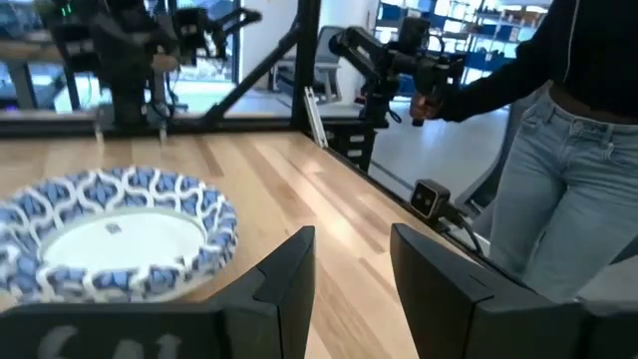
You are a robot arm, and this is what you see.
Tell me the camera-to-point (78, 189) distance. 0.306m
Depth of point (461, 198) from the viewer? 1.438m
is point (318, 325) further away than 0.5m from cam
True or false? false
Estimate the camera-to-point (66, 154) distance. 0.519m
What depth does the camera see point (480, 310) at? 0.056m
